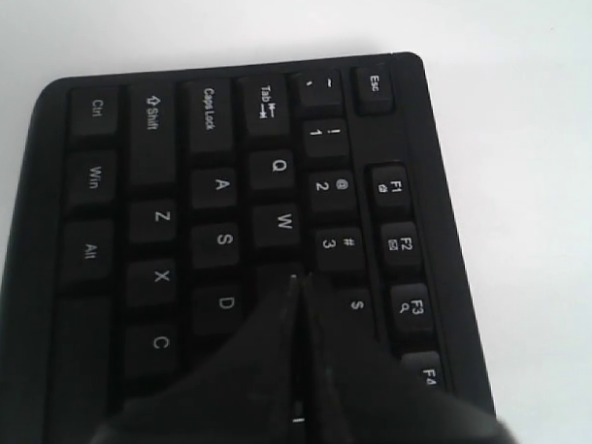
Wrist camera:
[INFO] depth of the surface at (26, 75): 18.5 centimeters
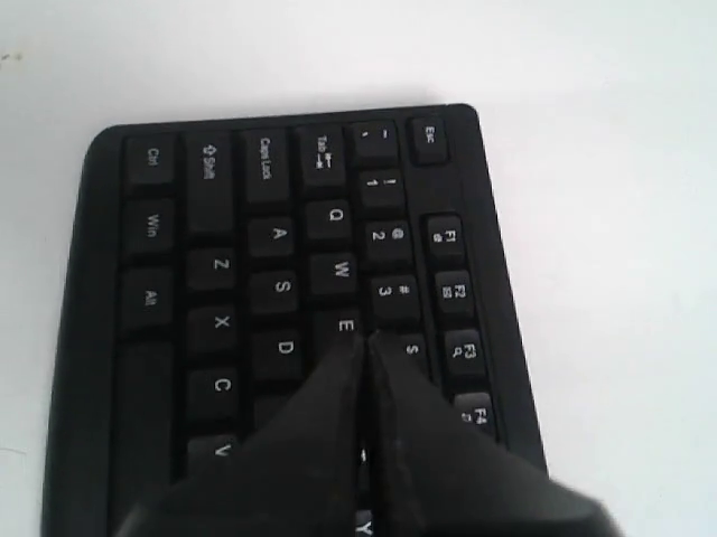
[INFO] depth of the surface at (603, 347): 19.4 centimeters
